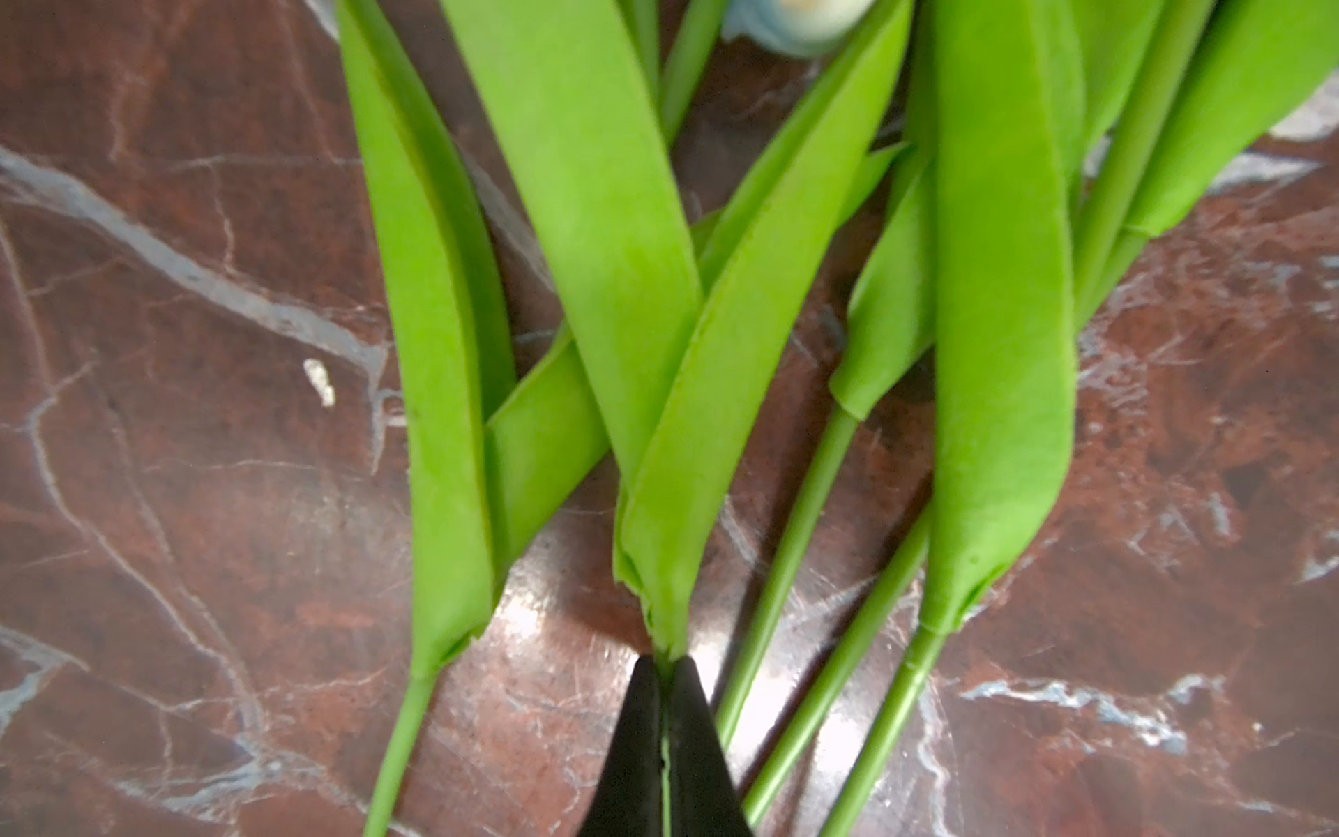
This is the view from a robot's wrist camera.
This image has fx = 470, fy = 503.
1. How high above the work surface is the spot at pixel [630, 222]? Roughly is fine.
2 cm
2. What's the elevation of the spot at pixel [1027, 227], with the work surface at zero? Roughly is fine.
2 cm
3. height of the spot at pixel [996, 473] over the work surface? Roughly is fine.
2 cm
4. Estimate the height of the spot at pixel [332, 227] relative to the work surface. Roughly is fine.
0 cm
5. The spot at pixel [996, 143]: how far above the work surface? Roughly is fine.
2 cm
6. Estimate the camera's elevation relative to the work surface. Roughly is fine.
9 cm
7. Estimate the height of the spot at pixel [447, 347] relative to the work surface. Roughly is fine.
2 cm
